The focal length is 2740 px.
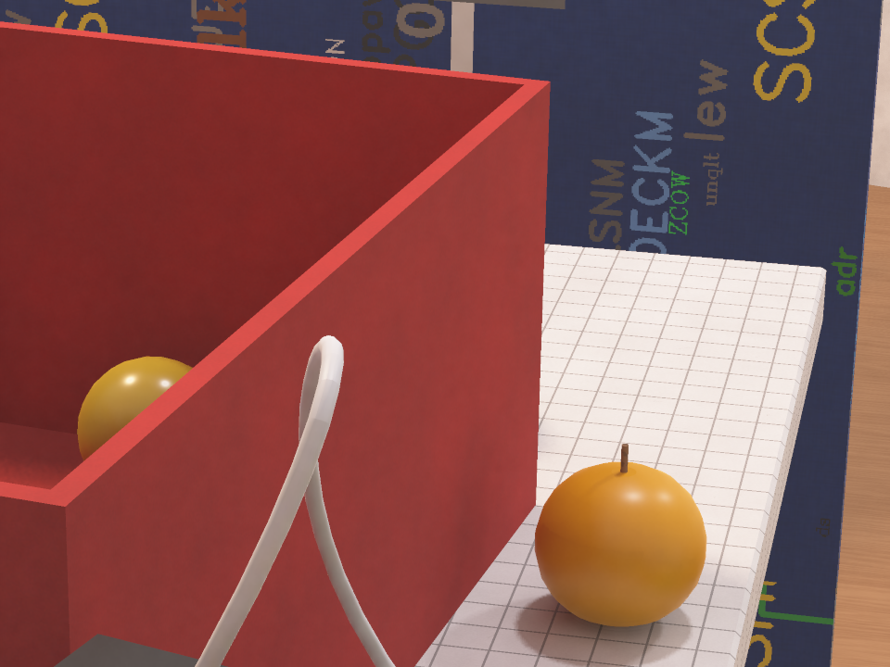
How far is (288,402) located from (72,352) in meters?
0.333

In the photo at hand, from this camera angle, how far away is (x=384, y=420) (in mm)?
867

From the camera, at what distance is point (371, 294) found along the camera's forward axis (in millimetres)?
839

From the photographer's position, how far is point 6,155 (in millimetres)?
1076

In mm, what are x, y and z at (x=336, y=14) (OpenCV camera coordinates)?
(-60, -176, 1511)

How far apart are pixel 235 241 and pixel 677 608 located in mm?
231

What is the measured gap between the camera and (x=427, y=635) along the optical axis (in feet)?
3.100

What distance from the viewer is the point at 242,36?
1527 millimetres

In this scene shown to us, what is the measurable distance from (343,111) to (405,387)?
0.569 ft

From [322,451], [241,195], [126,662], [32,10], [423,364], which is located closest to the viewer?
[126,662]

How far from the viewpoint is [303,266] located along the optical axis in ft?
3.446

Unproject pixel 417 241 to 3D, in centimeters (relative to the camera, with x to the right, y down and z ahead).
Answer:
(-0.9, -3.0, 87.6)

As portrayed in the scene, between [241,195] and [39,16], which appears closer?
[241,195]

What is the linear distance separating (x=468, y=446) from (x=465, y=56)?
57.6cm

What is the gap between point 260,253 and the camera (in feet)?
3.460

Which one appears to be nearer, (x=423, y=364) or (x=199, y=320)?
(x=423, y=364)

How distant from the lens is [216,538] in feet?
2.433

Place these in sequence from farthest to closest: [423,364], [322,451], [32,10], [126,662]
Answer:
[32,10]
[423,364]
[322,451]
[126,662]

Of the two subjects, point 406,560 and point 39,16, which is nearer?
point 406,560

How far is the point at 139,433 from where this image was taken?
0.688 m

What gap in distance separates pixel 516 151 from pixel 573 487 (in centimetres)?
12.1

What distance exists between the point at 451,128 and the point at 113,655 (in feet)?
1.389

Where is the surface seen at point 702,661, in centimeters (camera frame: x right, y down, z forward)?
(8.9, 11.3, 94.2)
